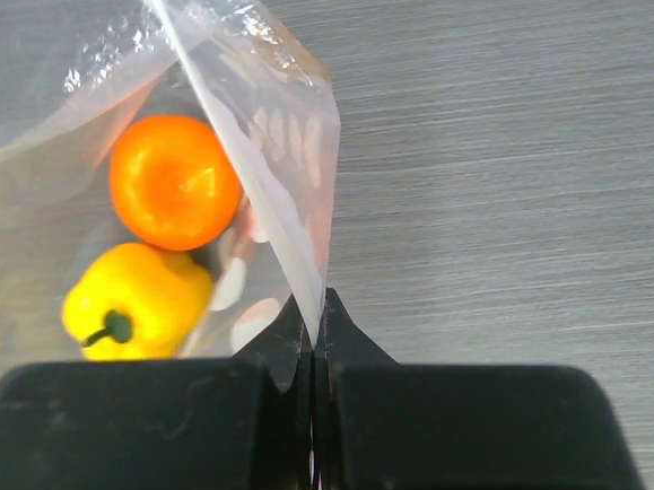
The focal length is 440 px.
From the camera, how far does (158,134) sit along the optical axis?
27.2 cm

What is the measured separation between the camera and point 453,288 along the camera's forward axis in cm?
32.3

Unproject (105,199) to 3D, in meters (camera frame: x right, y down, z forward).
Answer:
(-0.171, -0.035, 0.338)

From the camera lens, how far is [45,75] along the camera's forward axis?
34.1 centimetres

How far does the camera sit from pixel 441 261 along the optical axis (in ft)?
1.063

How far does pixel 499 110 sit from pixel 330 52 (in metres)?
0.132

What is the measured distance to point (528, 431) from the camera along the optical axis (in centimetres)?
3.2

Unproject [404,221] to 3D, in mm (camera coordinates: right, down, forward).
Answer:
(57, -17, 326)

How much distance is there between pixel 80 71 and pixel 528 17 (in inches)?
13.42

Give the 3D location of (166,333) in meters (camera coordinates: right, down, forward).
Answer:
(-0.097, 0.053, 0.265)

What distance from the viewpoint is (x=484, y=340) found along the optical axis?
322 millimetres

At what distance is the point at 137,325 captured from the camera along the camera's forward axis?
0.260m

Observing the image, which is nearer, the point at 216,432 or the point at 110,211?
the point at 216,432

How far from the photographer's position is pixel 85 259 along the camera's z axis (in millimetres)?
339

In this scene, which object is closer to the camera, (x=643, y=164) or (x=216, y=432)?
(x=216, y=432)

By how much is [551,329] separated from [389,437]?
332 millimetres

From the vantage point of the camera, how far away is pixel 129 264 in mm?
272

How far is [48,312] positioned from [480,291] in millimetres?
330

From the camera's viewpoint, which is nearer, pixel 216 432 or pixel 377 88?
pixel 216 432

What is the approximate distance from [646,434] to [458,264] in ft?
0.590

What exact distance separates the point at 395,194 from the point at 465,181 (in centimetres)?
5.2
